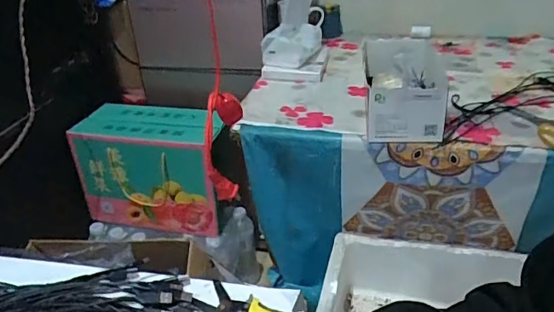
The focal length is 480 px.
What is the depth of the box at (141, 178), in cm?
111.0
